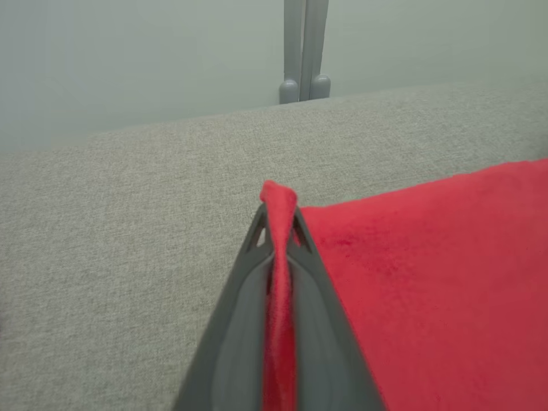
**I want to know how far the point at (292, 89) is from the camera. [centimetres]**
55.9 cm

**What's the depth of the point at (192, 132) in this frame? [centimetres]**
24.8 cm

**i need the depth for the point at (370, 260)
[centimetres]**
15.1 cm

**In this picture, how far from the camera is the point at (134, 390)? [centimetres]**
12.4 cm

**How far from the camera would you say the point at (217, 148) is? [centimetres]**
22.8 cm

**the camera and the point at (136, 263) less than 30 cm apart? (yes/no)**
yes

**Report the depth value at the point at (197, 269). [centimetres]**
15.8 cm

